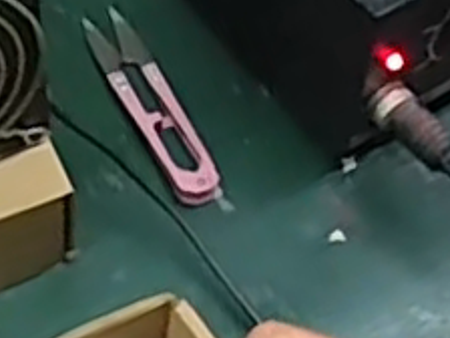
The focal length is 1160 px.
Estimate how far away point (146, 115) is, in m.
0.485
